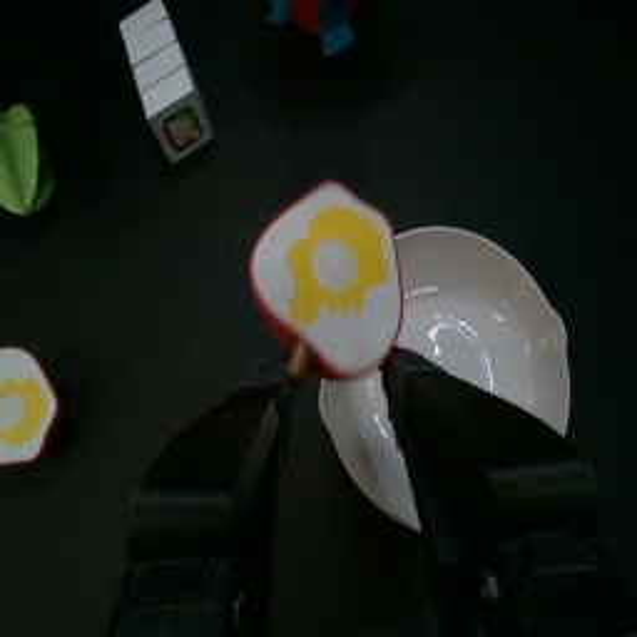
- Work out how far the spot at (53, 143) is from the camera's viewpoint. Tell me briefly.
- The spot at (53, 143) appears at a camera distance of 32.8cm.
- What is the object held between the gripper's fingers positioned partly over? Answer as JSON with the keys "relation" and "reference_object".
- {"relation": "partly over", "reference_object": "white dish"}
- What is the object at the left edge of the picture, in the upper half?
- It is a light green object that looks like a leafy toy vegetable.
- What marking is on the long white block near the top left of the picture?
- Thin dark lines run across its white top, dividing it into sections.
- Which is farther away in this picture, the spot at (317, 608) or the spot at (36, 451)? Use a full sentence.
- Comparing the spot at (36, 451) and the spot at (317, 608), the more distant object is the spot at (36, 451).
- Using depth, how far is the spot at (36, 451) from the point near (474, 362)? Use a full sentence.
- As the crow flies, the spot at (36, 451) to the point near (474, 362) is 25.0cm.
